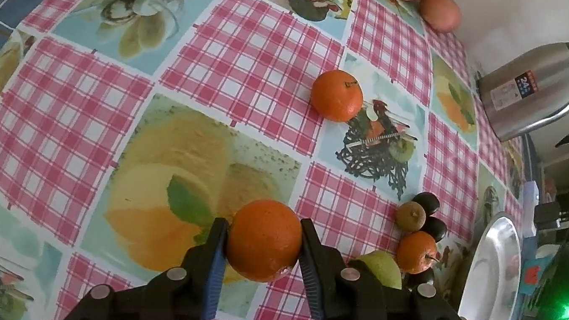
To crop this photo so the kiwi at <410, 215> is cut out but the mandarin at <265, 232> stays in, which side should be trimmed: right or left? right
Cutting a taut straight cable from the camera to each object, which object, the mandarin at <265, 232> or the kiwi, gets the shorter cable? the mandarin
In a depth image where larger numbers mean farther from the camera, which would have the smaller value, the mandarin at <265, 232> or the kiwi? the mandarin
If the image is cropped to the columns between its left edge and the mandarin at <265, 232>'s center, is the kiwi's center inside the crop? no
